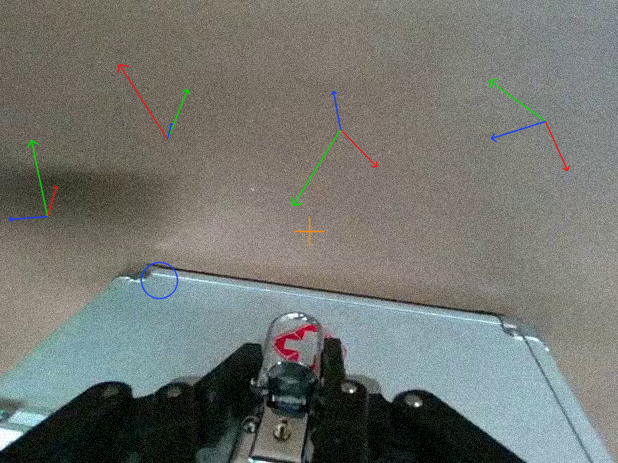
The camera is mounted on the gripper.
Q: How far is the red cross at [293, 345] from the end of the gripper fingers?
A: 0.7 cm
